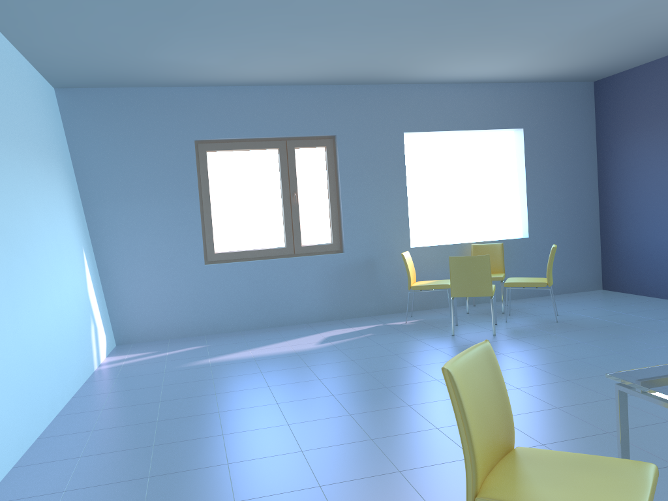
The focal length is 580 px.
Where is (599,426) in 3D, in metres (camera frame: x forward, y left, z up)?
(2.83, -1.30, -0.86)

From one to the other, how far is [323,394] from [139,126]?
3440 mm

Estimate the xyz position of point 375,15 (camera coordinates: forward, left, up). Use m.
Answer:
(4.06, -0.29, 1.65)

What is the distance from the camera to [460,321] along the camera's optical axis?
5707 millimetres

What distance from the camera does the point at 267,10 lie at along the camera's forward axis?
150 inches

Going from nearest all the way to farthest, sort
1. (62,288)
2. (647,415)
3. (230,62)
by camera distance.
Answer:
(647,415), (62,288), (230,62)

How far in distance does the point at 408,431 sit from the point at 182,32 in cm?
312

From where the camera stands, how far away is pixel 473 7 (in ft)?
13.2

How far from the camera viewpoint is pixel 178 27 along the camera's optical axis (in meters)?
4.02

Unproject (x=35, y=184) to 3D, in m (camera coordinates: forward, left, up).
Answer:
(3.90, 2.01, 0.45)

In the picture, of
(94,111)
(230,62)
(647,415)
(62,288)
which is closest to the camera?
(647,415)

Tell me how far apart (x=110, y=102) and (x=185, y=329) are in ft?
7.66

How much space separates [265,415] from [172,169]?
3225 mm

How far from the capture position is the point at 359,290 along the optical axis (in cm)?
628

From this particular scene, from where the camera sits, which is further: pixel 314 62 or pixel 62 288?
pixel 314 62

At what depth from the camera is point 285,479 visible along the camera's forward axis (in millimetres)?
2499

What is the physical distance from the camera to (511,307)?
6.26 metres

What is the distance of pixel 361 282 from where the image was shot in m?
6.28

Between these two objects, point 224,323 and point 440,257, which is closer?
point 224,323

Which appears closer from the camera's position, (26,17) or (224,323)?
(26,17)

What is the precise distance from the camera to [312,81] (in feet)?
19.4

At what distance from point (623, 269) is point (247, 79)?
4.71 m

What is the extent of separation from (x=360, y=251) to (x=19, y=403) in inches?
152
